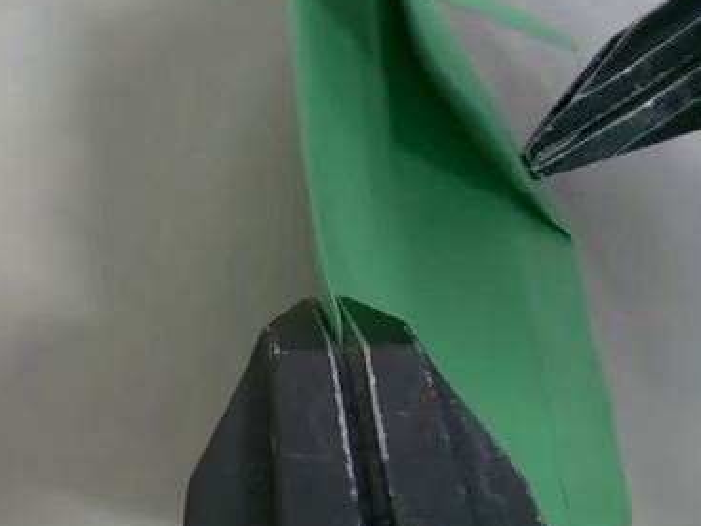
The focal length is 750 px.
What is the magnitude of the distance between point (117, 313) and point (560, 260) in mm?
128

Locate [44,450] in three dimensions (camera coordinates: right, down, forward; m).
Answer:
(-0.043, 0.026, 0.100)

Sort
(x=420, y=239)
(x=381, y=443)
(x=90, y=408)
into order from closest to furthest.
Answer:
(x=381, y=443) → (x=90, y=408) → (x=420, y=239)

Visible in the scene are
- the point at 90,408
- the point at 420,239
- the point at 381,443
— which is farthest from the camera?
the point at 420,239

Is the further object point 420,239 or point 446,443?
point 420,239

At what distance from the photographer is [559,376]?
0.184 m

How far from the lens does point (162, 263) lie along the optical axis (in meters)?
0.123

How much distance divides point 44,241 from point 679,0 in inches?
5.71

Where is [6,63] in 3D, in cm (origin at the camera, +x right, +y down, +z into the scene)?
(-5.6, -3.3, 11.7)

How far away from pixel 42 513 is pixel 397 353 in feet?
0.189

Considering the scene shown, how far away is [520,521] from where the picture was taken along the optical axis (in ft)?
0.206

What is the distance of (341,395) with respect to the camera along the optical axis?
69mm

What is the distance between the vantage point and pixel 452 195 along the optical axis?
172mm

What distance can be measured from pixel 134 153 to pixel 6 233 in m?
0.028

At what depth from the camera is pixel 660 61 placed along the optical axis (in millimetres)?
174

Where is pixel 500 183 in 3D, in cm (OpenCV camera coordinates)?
(3.5, -1.9, 18.4)

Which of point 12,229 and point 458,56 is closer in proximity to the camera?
point 12,229

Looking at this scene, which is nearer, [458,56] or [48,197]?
[48,197]

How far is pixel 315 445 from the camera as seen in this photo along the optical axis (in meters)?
0.063

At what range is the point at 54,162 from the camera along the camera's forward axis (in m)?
0.116

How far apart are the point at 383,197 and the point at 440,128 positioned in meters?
0.026

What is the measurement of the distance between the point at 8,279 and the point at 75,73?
0.040m

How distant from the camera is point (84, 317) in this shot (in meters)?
0.111
